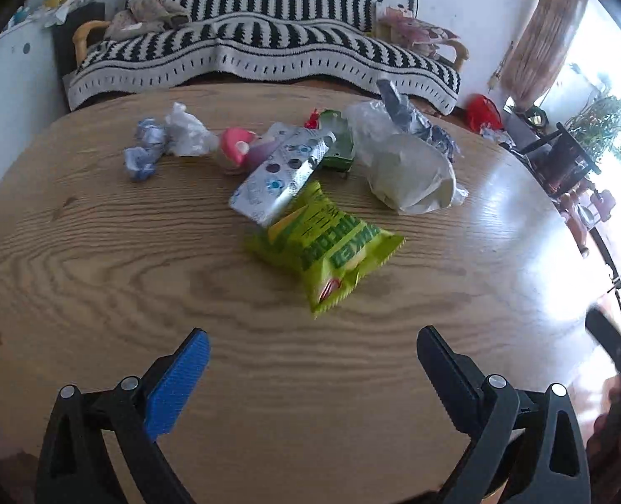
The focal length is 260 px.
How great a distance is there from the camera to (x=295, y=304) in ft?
0.576

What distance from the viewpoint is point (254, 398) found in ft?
0.447

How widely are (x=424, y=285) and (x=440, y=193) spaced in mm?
86

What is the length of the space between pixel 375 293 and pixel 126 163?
25.7cm

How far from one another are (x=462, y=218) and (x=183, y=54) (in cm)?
92.8

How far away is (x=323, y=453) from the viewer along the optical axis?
4.82 inches

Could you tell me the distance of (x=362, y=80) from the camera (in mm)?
816

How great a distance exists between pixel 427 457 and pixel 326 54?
3.412 feet

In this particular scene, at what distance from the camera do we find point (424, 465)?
0.392 ft

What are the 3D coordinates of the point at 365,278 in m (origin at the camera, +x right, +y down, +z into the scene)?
(0.042, 0.021, 0.197)

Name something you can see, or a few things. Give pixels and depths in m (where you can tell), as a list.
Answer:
- green snack bag (331, 246): 0.149 m
- pink cap (235, 146): 0.198 m
- silver foil pouch (281, 175): 0.185 m
- plant (603, 120)
- white plastic bag (410, 171): 0.201 m
- black-and-white striped throw (268, 50): 0.668 m

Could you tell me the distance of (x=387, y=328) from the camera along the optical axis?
0.177 metres

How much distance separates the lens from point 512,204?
0.325 m

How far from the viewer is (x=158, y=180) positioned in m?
0.218

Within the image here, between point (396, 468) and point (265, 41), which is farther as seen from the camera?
point (265, 41)

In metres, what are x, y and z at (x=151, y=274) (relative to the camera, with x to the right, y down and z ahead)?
(-0.119, 0.016, 0.167)

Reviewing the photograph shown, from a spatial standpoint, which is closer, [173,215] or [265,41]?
[173,215]

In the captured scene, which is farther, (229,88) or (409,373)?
(229,88)
